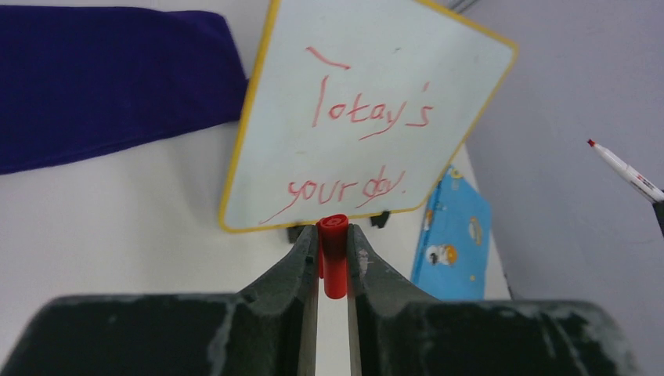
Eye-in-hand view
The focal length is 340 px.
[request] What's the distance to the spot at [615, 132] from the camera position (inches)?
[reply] 24.7
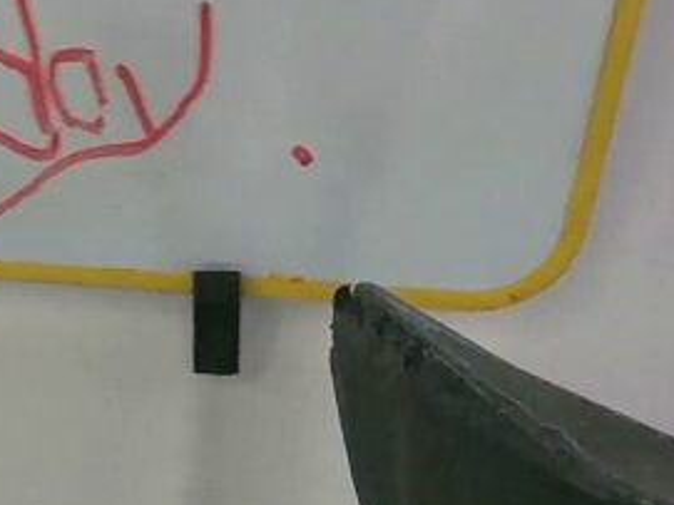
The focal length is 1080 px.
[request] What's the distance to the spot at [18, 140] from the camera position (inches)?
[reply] 10.1
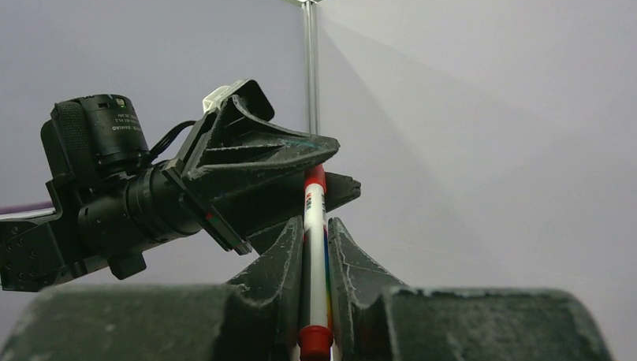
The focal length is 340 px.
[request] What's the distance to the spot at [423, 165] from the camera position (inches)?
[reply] 32.7
